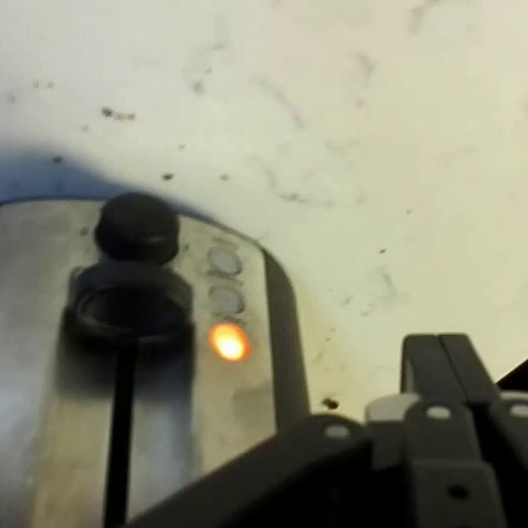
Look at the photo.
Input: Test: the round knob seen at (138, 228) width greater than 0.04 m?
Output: Nope.
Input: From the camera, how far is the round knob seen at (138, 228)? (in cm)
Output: 25.9 cm.
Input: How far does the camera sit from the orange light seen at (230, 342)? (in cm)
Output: 25.5 cm or so.
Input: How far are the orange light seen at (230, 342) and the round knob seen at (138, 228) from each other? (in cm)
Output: Looks like 5.2 cm.
